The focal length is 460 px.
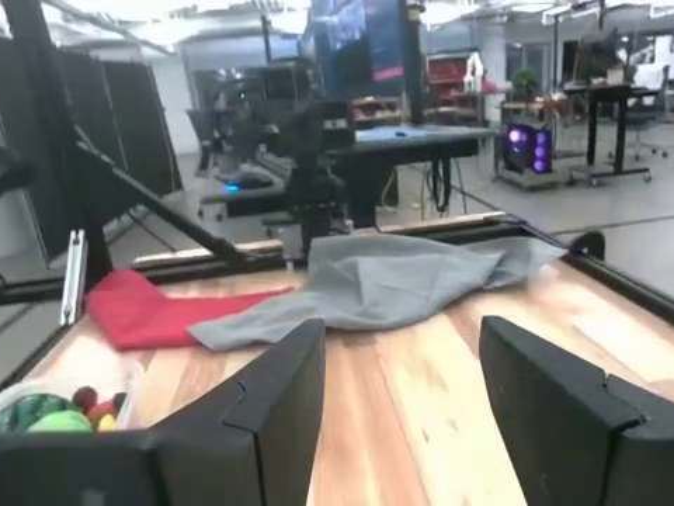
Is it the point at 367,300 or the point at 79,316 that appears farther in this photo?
the point at 79,316

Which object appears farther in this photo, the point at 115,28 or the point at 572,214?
the point at 115,28

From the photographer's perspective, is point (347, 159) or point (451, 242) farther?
point (347, 159)

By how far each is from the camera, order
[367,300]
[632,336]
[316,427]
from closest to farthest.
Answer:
1. [316,427]
2. [632,336]
3. [367,300]

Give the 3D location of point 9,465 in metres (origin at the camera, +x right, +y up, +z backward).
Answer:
(-0.026, -0.017, -0.037)

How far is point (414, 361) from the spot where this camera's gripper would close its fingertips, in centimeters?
38.4

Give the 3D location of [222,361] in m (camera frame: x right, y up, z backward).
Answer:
(-0.127, -0.121, -0.514)

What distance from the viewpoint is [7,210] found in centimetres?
382.1

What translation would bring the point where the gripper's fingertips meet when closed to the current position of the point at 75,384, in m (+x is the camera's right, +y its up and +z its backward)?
(-0.259, -0.103, -0.324)

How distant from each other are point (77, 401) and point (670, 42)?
6.523 metres

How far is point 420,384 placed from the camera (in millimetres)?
437

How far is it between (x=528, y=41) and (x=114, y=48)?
415.8 cm

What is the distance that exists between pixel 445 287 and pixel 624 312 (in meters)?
0.212

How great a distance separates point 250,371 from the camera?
0.252ft

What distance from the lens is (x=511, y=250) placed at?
69.3 cm

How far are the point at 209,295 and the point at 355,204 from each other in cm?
54.4

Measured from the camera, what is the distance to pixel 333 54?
1361mm

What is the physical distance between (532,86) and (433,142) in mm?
4331

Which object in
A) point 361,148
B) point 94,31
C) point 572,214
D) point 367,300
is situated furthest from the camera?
point 94,31

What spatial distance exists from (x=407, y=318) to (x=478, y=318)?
8.6 cm

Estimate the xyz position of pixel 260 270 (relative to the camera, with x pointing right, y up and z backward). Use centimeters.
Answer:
(-12.8, -3.0, -78.0)

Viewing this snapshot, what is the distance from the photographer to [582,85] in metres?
4.512

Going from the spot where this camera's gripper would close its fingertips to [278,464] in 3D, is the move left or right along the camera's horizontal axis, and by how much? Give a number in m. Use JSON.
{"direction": "left", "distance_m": 0.025}

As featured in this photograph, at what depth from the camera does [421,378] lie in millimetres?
444

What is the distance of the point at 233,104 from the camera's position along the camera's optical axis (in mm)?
575

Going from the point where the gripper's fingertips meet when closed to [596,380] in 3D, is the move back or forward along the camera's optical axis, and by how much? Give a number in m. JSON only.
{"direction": "back", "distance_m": 0.038}

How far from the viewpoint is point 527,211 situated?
4.032 metres
